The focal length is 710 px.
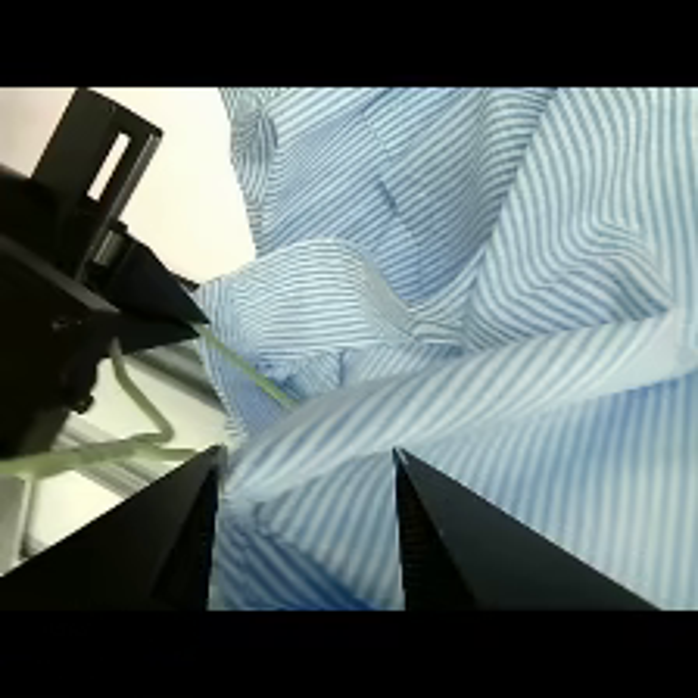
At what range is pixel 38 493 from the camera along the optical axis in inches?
24.43

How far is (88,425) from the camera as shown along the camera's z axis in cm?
56.7

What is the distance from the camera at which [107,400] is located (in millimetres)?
550

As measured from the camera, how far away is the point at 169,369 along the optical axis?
51.7cm

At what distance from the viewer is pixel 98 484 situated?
22.95 inches

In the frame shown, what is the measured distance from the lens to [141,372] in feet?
1.729

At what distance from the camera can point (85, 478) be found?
1.922ft

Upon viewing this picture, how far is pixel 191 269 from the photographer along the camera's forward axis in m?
0.479
